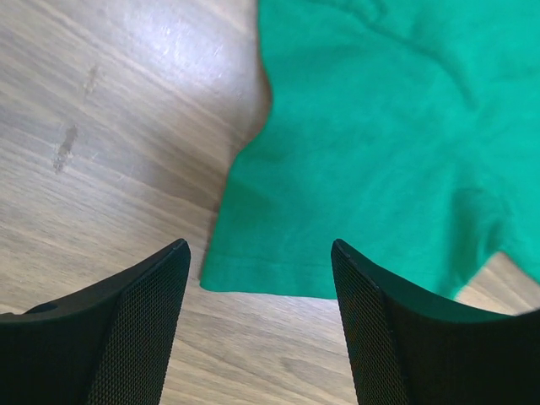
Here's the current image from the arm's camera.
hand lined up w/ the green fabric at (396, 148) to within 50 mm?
nope
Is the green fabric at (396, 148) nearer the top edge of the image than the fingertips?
yep
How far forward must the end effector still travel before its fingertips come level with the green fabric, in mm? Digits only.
61
